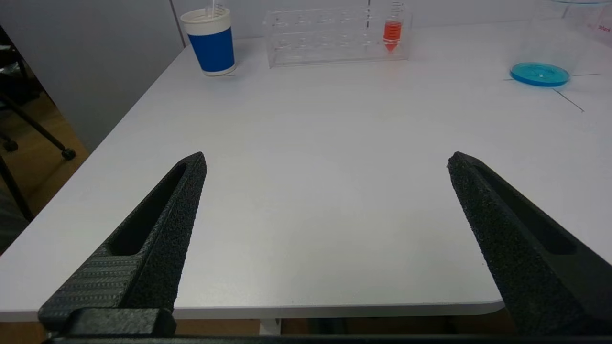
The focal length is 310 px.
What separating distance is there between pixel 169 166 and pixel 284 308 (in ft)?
0.698

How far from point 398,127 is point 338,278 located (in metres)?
0.214

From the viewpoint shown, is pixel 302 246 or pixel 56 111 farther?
pixel 56 111

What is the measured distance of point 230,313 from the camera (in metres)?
0.219

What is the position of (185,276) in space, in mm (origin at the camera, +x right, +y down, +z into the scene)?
(-91, 83, 237)

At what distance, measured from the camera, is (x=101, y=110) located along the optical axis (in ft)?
2.849

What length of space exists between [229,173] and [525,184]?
0.289 metres

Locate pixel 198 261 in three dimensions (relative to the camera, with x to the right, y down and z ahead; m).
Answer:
(-0.084, 0.074, 0.247)

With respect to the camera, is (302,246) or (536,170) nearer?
(302,246)

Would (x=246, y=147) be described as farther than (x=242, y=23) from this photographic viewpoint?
No

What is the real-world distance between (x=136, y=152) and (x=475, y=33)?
0.634m

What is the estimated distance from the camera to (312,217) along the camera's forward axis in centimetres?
27.4

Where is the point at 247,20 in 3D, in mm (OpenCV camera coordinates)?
(-119, -320, 659)

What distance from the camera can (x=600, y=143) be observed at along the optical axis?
0.322 metres

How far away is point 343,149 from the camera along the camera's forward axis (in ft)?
1.133

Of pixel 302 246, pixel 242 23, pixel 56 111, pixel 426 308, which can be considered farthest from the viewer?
pixel 56 111

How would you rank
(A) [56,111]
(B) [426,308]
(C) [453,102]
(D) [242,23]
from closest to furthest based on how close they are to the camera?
(B) [426,308]
(C) [453,102]
(D) [242,23]
(A) [56,111]

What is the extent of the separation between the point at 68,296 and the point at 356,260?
200 mm

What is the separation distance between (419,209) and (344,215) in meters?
0.066

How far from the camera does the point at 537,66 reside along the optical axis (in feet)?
1.382

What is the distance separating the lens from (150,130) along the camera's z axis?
40.7 cm

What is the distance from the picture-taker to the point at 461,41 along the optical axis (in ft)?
1.873

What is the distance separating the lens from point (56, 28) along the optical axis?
703mm
